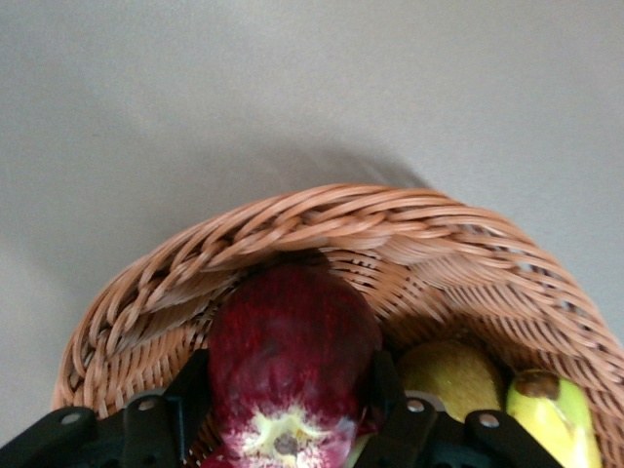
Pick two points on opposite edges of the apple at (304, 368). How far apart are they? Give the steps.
True size ≈ 5.5 cm
Opposite edges: (208, 363), (366, 372)
Size in pixels = sqrt((366 - 208)^2 + (372 - 363)^2) = 158 px
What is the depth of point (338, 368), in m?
0.123
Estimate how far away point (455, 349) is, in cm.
17.9
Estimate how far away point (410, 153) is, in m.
0.190
